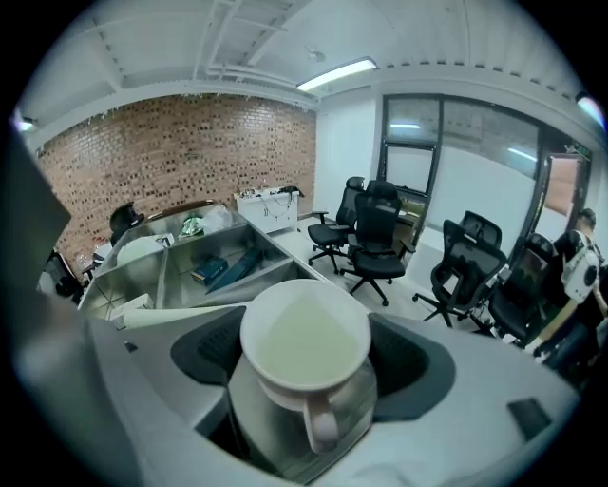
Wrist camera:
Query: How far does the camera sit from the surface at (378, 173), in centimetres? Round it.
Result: 228 cm
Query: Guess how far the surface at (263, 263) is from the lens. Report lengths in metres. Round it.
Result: 0.35 m
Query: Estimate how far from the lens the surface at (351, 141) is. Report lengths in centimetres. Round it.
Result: 217 cm
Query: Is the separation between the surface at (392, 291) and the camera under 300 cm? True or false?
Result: true
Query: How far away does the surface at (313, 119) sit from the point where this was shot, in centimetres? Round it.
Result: 247 cm
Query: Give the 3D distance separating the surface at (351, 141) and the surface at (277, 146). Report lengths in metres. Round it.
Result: 1.34 m
